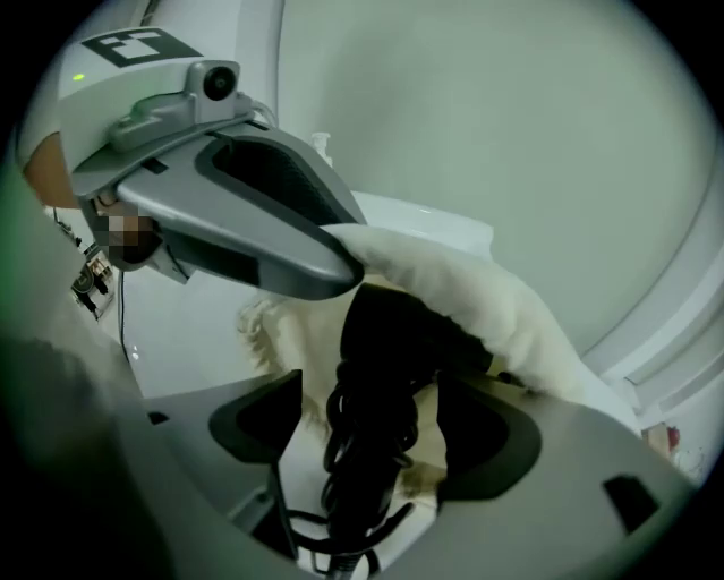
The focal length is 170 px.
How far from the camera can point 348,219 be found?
78 millimetres

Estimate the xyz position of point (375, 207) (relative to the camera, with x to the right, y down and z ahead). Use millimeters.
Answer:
(32, -199, 389)

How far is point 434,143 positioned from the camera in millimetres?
342

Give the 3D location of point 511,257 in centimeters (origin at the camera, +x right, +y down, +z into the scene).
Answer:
(45.8, -9.9, 41.9)

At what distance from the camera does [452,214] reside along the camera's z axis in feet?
1.133

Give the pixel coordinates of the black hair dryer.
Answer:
(386, 327)

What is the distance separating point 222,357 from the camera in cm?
32.3

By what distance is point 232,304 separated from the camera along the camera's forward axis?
37.1cm

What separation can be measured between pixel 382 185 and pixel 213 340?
63.4cm

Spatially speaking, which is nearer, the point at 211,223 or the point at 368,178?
the point at 211,223

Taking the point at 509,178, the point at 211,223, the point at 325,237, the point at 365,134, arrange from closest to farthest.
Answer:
the point at 211,223 → the point at 325,237 → the point at 509,178 → the point at 365,134

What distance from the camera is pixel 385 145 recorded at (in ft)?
1.308

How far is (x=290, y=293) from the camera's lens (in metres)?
0.063

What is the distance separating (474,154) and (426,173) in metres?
0.137

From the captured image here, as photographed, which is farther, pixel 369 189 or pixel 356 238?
pixel 369 189

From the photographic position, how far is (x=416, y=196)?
456 mm

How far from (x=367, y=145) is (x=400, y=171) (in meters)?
0.128

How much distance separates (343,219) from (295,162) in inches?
1.63
